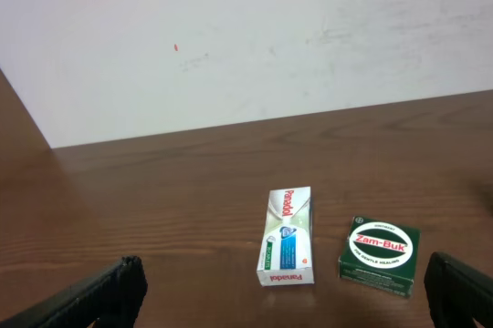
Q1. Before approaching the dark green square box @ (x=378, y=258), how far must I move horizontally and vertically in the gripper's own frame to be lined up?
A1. 9.0 centimetres right, 11.7 centimetres down

